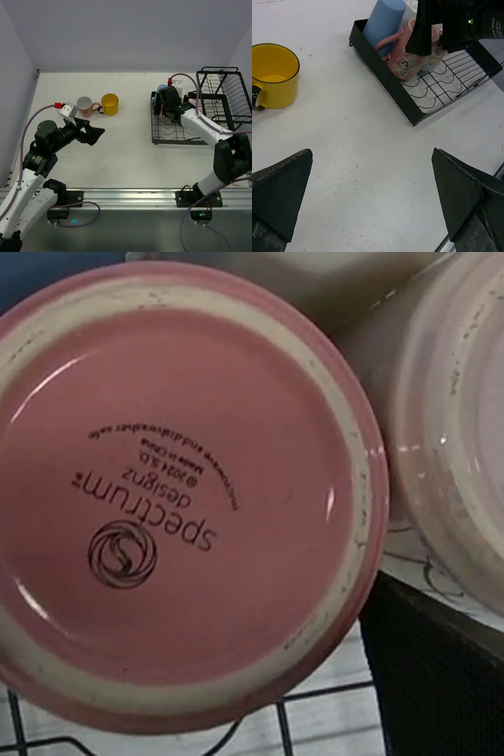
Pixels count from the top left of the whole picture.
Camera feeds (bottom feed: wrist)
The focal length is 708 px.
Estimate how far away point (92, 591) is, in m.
0.122
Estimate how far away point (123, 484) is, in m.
0.123
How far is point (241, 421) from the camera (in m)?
0.123
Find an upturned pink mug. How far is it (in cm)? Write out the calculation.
Pixel: (149, 491)
Edges: (52, 287), (252, 710)
Size in pixels = √((252 - 52)² + (710 - 287)²) = 468 px
True size ≈ 8.2 cm
Distance = focal length · true size / size in pixels = 708 · 8.2 / 468 = 12.4 cm
